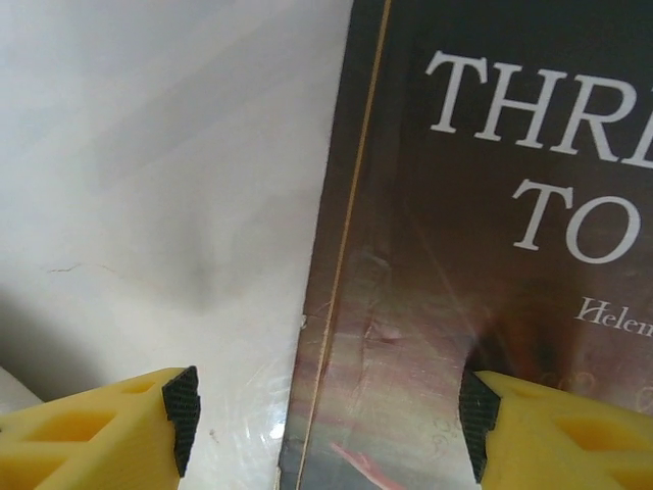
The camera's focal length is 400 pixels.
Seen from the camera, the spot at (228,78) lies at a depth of 8.7 cm.
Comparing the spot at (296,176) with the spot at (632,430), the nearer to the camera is the spot at (632,430).
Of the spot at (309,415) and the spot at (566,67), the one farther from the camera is the spot at (309,415).
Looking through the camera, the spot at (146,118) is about 9.3 cm away.
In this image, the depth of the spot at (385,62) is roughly 7.6 cm.
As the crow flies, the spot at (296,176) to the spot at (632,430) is 7.7 cm.
